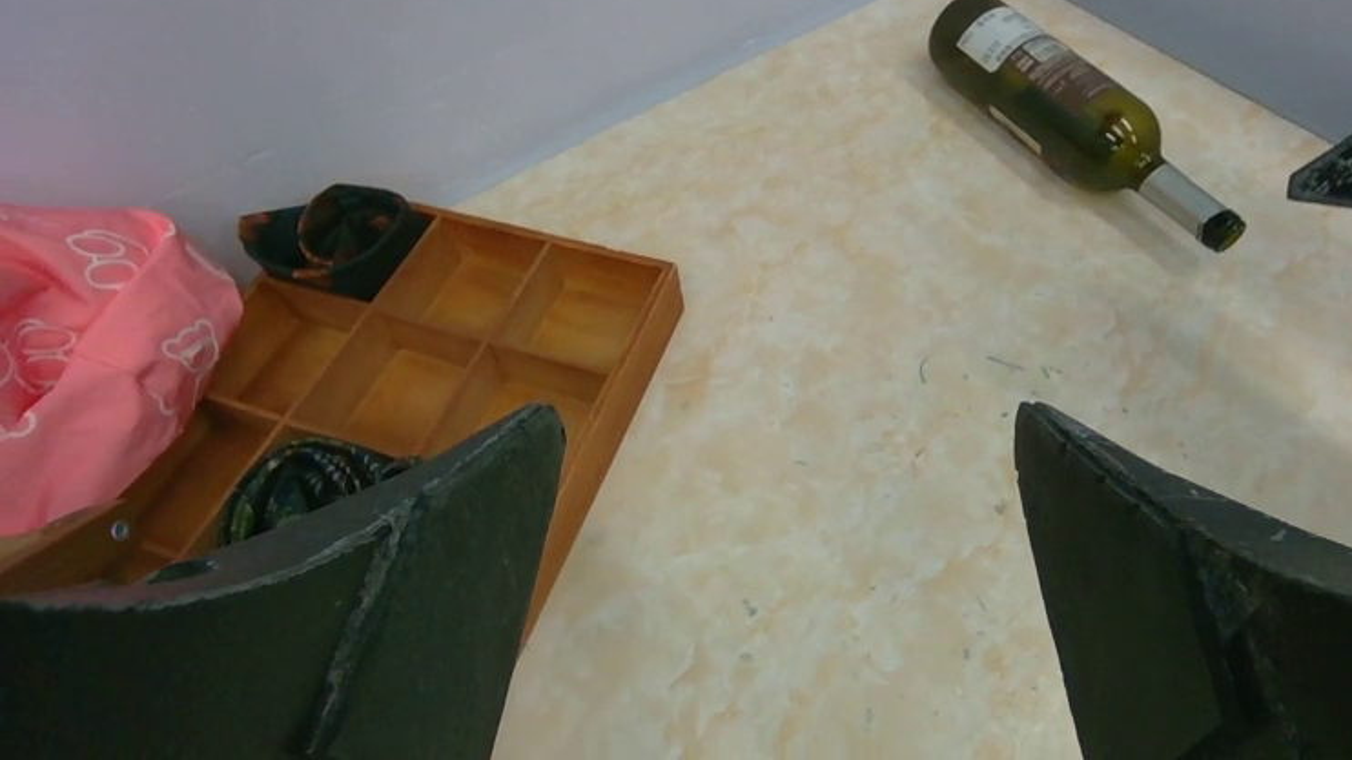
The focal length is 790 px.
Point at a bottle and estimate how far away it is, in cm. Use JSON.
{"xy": [1065, 108], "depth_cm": 57.7}
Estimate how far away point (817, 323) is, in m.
0.54
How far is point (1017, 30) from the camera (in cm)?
61.8
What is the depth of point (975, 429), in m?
0.49
